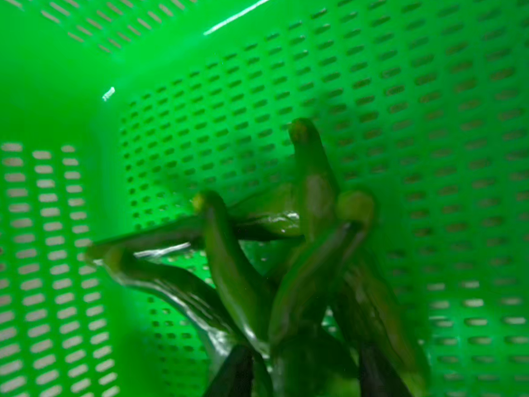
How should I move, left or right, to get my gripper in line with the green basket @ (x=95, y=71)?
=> Left
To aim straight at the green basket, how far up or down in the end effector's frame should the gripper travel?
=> Up: 7.0cm
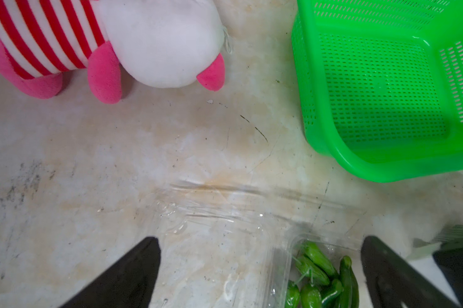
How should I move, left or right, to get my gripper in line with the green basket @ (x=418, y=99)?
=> Right
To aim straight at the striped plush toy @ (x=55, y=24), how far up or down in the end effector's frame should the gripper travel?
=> Up: 8.3cm
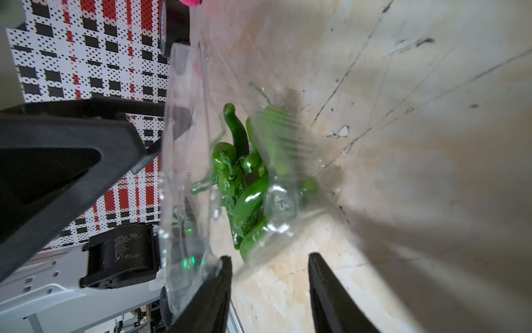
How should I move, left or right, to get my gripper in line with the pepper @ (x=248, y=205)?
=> Left
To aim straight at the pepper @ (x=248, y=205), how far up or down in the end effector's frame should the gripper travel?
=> Up: 1.5cm
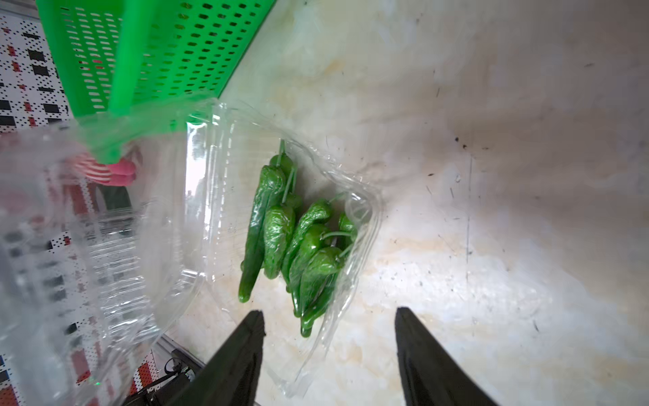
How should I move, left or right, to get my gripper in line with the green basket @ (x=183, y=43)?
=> Left
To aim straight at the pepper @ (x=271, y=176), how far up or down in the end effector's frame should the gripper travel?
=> Up: 2.2cm
